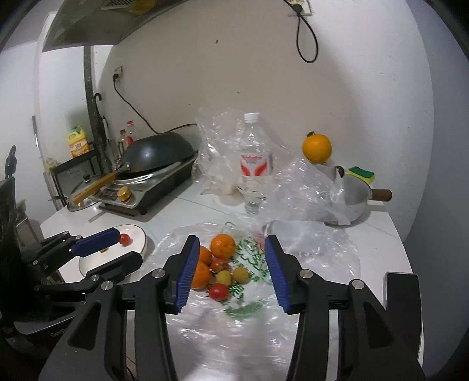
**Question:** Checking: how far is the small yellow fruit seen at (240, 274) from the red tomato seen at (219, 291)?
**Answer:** My estimate is 42mm.

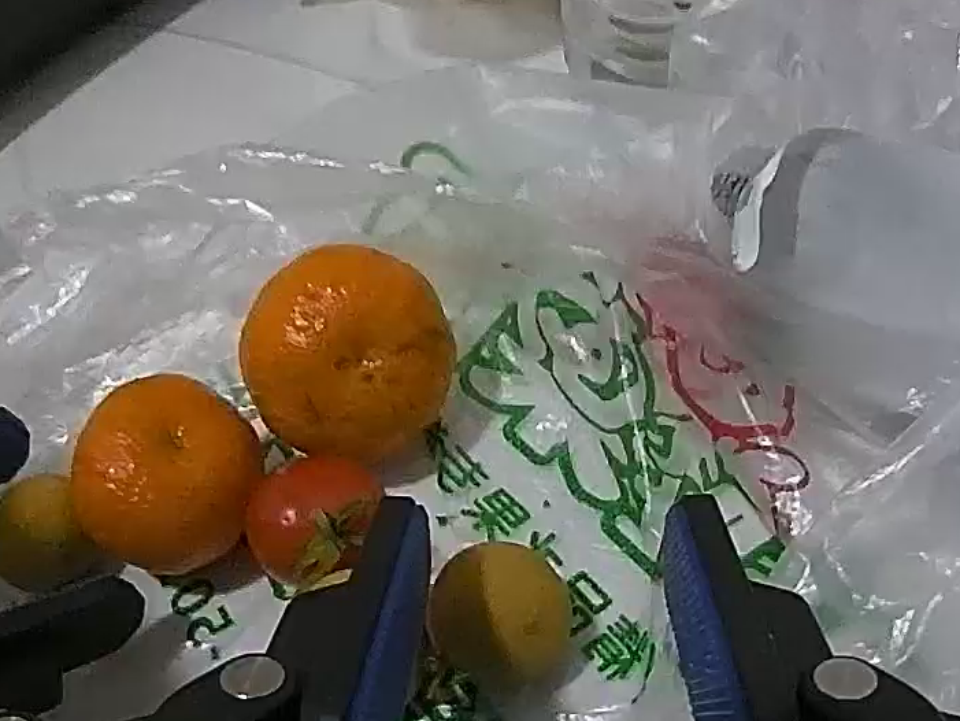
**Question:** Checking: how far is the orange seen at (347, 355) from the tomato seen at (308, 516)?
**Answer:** My estimate is 32mm.

